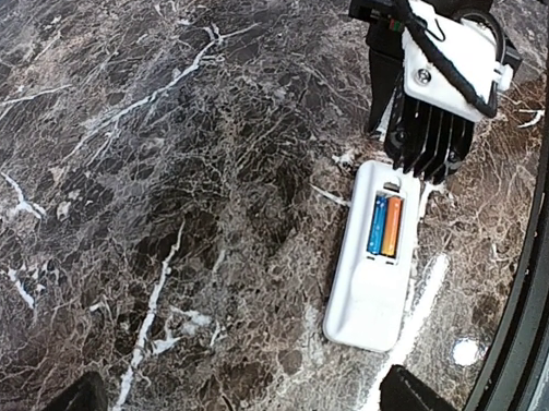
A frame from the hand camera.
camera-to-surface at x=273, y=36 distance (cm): 34
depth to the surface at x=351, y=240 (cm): 24
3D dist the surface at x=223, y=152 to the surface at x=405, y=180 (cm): 14
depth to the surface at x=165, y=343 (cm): 23
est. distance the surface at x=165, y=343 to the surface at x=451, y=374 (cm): 20
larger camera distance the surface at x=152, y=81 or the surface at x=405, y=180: surface at x=152, y=81
